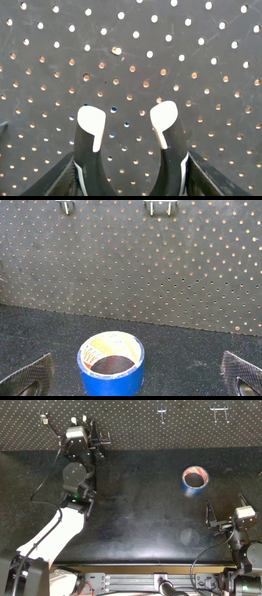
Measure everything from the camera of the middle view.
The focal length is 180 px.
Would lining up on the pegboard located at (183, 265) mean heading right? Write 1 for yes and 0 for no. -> 1
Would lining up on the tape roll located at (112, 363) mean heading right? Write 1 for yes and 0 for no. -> 0
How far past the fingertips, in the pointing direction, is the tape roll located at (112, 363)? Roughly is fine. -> 5 inches
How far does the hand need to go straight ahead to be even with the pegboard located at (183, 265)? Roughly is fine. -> 10 inches
